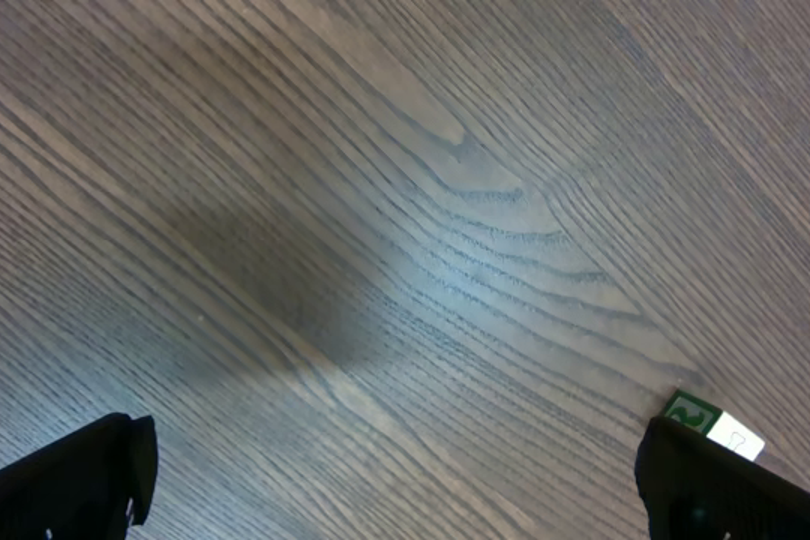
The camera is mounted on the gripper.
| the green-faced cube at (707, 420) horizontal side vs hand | right |
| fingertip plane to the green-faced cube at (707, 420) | 4.3 inches |
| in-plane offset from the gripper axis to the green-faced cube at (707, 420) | 6.4 inches right, 3.8 inches down |
